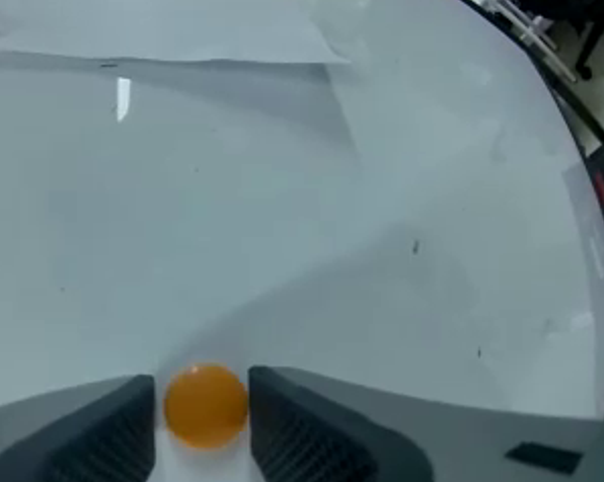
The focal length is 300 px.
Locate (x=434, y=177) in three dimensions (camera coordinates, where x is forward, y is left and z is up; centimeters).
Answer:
(22.5, -9.8, 4.5)

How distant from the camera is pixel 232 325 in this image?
0.126 metres

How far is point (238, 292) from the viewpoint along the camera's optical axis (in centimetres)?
13.2

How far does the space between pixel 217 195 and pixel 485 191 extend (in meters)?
0.223

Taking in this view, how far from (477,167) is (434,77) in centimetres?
11.5

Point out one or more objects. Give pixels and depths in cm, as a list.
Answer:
- whiteboard (165,209): 12.9 cm
- paper sheet (136,37): 15.8 cm
- orange magnet (207,404): 9.9 cm

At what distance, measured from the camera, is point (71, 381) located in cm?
8.9

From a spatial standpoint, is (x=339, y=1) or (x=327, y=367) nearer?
(x=327, y=367)

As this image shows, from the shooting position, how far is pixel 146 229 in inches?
4.82

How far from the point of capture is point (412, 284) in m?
0.177

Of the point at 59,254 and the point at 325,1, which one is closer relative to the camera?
the point at 59,254

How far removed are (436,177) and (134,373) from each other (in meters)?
0.226

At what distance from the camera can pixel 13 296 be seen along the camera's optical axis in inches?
3.42

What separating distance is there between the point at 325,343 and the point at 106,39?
224 millimetres

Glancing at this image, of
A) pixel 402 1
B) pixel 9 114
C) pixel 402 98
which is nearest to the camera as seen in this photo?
pixel 9 114

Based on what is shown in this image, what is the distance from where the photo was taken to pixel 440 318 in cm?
17.8

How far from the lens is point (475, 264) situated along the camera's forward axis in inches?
8.26

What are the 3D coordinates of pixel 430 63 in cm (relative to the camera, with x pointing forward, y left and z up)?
(32.1, -15.4, 19.3)
